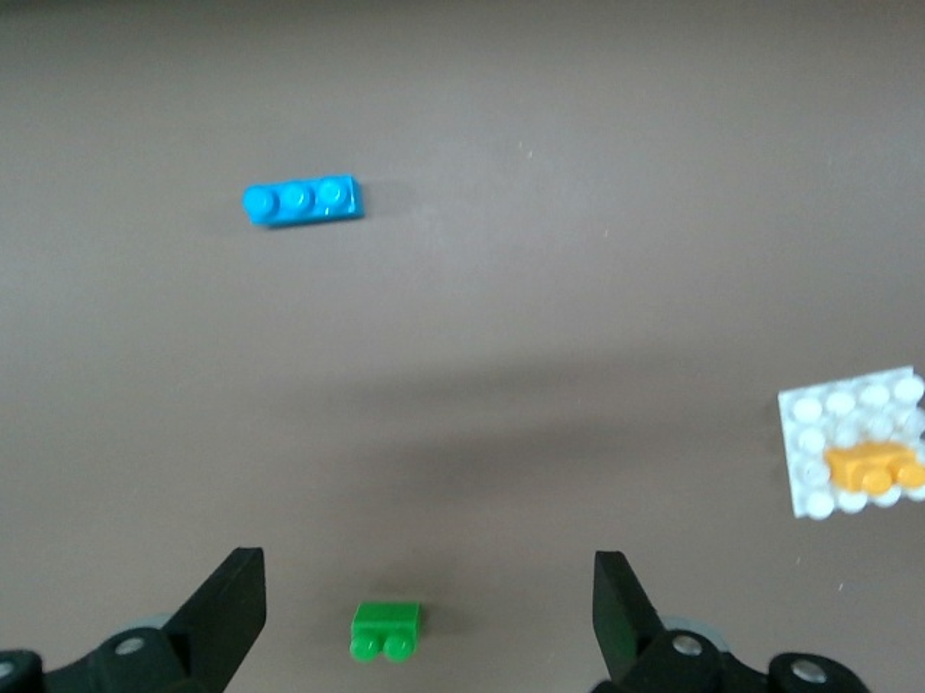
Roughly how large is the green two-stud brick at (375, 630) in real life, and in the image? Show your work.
Actual size ≈ 6.4 cm
Endpoints: (352, 630), (419, 632)
Size in pixels = sqrt((419 - 352)^2 + (632 - 630)^2) = 67 px
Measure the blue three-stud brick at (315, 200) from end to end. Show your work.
Actual size ≈ 9.7 cm
Endpoints: (245, 208), (360, 195)
Size in pixels = sqrt((360 - 245)^2 + (208 - 195)^2) = 116 px
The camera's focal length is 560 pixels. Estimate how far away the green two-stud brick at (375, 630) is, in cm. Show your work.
Distance from the camera = focal length * actual size / size in pixels = 560 * 6.4 / 67 = 53.5 cm
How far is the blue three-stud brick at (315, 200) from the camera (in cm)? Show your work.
Distance from the camera = focal length * actual size / size in pixels = 560 * 9.7 / 116 = 46.8 cm
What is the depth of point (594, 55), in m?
0.50
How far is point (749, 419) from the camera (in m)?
0.54
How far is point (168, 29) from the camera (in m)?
0.50
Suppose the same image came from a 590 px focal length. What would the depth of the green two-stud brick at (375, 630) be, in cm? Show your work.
Distance from the camera = focal length * actual size / size in pixels = 590 * 6.4 / 67 = 56.4 cm
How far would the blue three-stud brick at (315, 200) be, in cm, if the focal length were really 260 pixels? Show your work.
Distance from the camera = focal length * actual size / size in pixels = 260 * 9.7 / 116 = 21.7 cm
